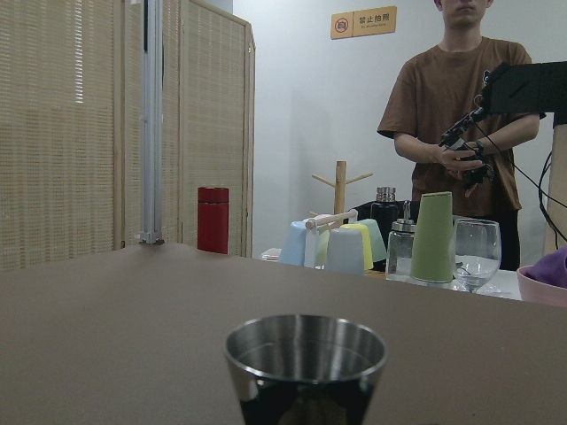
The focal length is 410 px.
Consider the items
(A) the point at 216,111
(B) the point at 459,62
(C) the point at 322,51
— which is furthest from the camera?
(C) the point at 322,51

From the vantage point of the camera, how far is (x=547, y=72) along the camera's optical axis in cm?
102.0

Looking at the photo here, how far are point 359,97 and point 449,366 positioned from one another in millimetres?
2396

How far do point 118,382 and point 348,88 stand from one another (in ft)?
8.256

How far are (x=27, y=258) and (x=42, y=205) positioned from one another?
149 mm

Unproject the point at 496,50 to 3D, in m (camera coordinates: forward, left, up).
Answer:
(1.439, -0.745, 0.575)

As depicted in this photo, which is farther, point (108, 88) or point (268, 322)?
point (108, 88)

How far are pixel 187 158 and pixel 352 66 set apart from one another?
4.520 feet

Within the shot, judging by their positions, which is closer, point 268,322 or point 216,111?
point 268,322

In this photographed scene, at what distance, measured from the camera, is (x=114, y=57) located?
1278mm

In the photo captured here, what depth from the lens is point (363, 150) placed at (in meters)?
2.590

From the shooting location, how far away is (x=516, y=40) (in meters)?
2.150

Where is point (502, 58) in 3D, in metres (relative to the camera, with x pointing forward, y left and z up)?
(1.433, -0.763, 0.545)

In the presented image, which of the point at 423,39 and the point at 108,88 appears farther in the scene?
the point at 423,39

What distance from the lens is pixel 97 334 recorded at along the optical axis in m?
0.404

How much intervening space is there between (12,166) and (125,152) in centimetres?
32.1

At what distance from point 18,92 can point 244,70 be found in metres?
1.085

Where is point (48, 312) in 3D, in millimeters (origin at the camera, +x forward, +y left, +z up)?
(457, 262, -109)

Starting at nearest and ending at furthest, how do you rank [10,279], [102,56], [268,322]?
[268,322] → [10,279] → [102,56]

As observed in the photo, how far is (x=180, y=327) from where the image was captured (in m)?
0.428

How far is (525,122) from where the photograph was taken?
1.394 metres

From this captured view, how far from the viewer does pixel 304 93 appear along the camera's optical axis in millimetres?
2727

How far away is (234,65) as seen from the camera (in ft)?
6.238
